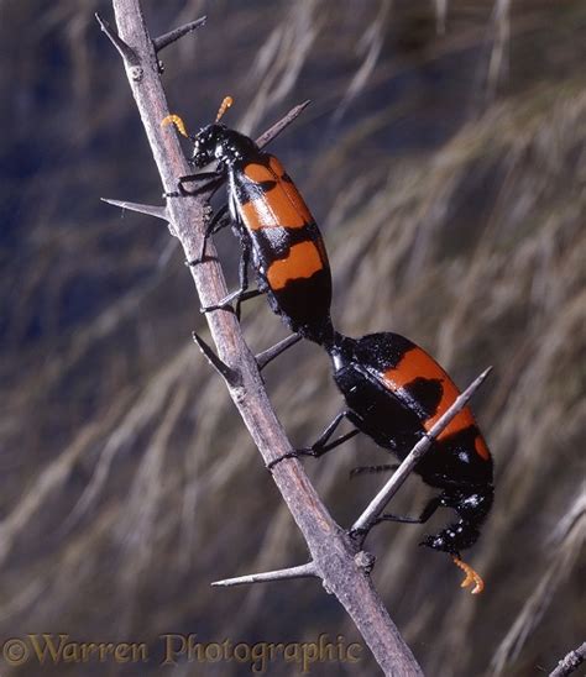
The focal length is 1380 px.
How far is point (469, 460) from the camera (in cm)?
14.0
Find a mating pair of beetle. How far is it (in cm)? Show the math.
Location: (360, 365)
Edges: (174, 116), (482, 587)
Size in the image = √((482 - 174)² + (587 - 116)²) = 563 px
True size ≈ 5.7 cm
Depth = focal length · true size / size in the image = 1380 · 5.7 / 563 = 14.0 cm
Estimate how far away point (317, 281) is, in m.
0.136
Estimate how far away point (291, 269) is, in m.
0.135
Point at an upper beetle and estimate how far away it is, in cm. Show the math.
Location: (265, 229)
Edges: (210, 125), (326, 340)
Size in the image = √((326 - 210)² + (340 - 125)²) = 244 px
True size ≈ 2.5 cm
Depth = focal length · true size / size in the image = 1380 · 2.5 / 244 = 14.1 cm
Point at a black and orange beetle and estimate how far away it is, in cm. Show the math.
Location: (402, 419)
Edges: (340, 335), (481, 589)
Size in the image = √((481 - 340)² + (589 - 335)²) = 291 px
True size ≈ 2.9 cm
Depth = focal length · true size / size in the image = 1380 · 2.9 / 291 = 13.8 cm
